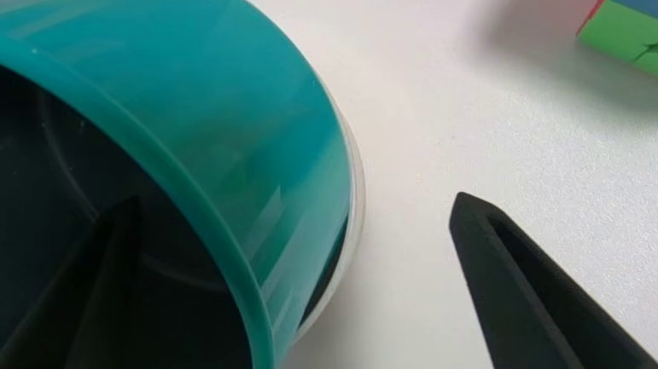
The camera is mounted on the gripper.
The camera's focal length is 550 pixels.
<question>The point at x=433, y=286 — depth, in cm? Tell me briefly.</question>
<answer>Along the camera's viewing axis, the point at x=433, y=286 is 22.3 centimeters out.</answer>
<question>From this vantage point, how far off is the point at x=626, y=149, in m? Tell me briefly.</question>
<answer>Looking through the camera, the point at x=626, y=149 is about 0.212 meters away.</answer>
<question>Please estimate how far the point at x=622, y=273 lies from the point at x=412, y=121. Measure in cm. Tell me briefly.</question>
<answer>The Euclidean distance from the point at x=622, y=273 to the point at x=412, y=121 measures 9.3 centimeters.</answer>
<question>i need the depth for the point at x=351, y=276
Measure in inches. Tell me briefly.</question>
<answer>The distance between the lens and the point at x=351, y=276 is 9.0 inches.</answer>
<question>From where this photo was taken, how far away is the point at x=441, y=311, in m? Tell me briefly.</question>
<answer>The estimated depth of the point at x=441, y=311 from the camera is 0.222 meters.</answer>
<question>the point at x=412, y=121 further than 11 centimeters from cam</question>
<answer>yes</answer>
